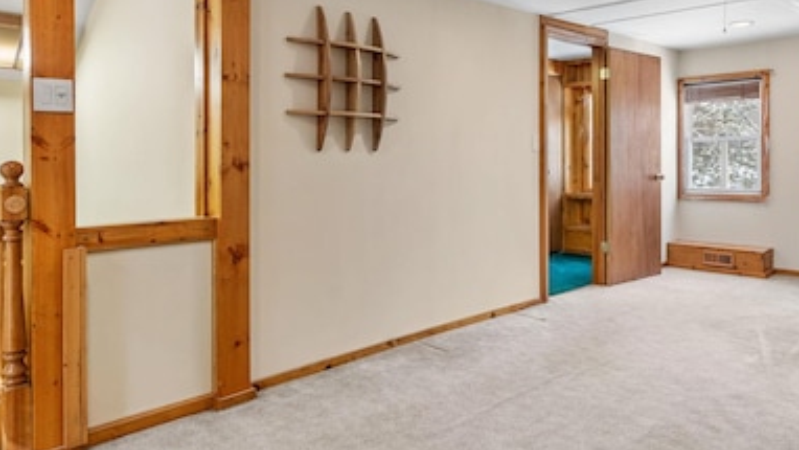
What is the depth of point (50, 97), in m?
2.283
